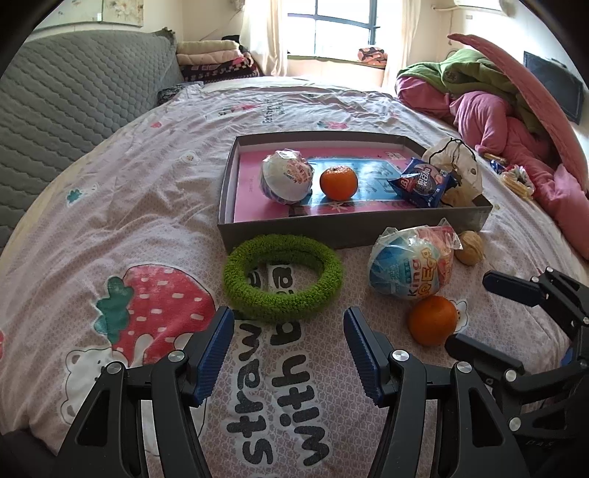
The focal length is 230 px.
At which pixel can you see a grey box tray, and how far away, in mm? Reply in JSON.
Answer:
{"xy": [353, 229], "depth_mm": 180}

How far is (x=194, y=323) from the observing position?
0.449 ft

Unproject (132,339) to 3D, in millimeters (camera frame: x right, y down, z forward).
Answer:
(-118, 65, 130)

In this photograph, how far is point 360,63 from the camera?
2036mm

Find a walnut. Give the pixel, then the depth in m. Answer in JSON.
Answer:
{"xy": [469, 247], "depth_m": 0.165}

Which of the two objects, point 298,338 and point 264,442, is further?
point 298,338

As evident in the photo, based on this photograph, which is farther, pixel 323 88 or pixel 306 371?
pixel 323 88

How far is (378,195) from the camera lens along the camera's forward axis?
0.794 ft

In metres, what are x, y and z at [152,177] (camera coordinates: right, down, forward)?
(-0.201, -0.109, 0.274)

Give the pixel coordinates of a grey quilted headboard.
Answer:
(74, 95)

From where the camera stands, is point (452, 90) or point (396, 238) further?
point (452, 90)

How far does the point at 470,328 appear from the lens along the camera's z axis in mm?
137

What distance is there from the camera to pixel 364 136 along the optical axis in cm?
33.9

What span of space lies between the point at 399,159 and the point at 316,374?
1.128ft

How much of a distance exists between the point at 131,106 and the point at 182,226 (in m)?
0.99

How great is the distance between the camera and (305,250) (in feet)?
0.54

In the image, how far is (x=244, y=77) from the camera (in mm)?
1423

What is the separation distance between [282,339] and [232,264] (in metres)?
0.06

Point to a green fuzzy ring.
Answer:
(284, 281)

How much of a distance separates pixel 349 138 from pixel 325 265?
0.28 m

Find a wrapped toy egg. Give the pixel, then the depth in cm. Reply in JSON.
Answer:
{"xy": [287, 176], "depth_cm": 18.9}

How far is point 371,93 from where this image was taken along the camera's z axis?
765 mm

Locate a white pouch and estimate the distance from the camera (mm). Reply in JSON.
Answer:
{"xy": [460, 165], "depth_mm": 203}
